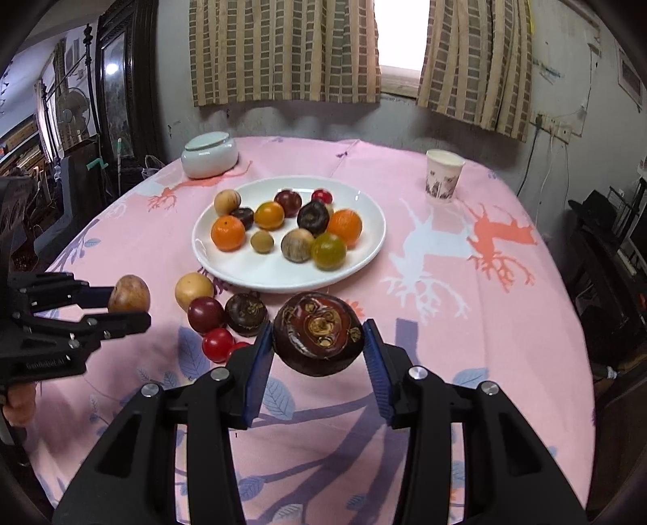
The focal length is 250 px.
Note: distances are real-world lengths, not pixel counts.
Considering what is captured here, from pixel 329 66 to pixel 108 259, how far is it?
3.139ft

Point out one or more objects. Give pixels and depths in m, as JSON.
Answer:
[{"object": "white plate", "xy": [363, 262], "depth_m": 0.255}, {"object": "dark mangosteen", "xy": [317, 333], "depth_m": 0.106}]

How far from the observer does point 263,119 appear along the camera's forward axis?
1.055 m

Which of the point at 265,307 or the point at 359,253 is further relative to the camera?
the point at 359,253

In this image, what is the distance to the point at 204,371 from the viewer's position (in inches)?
7.85

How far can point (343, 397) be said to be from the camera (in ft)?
0.614

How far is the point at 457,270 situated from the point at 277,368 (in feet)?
0.795

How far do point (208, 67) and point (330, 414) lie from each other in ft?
4.628

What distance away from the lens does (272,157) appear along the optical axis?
21.47 inches

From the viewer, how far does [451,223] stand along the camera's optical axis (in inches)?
14.04

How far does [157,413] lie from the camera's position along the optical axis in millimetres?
52

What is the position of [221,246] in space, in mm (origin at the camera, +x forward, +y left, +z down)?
(299, 125, -21)

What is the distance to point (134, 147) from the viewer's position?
3.501 ft

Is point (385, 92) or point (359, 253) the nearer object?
point (359, 253)

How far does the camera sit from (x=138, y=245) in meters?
0.329

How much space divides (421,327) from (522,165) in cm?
110.4

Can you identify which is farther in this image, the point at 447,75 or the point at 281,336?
the point at 447,75

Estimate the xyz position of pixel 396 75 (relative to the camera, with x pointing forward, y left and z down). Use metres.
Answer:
(0.778, -0.316, -0.783)
